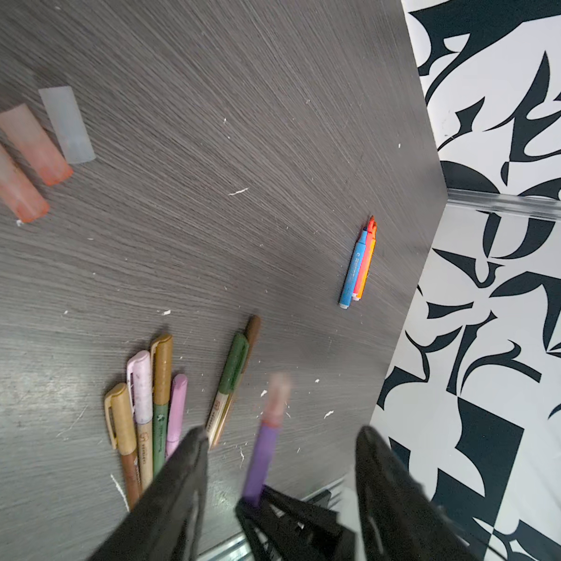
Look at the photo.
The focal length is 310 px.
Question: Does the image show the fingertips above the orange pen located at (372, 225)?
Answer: no

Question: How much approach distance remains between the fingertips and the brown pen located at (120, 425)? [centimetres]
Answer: 10.1

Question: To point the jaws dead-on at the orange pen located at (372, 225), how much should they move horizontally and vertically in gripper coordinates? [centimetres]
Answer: 15.2 right, 7.7 down

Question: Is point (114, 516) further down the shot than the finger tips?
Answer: yes

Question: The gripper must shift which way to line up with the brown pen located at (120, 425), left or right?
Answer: left

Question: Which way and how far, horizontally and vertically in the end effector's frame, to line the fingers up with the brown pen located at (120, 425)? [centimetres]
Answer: 12.0 left, 12.0 down

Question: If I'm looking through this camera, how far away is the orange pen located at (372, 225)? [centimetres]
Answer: 49.6

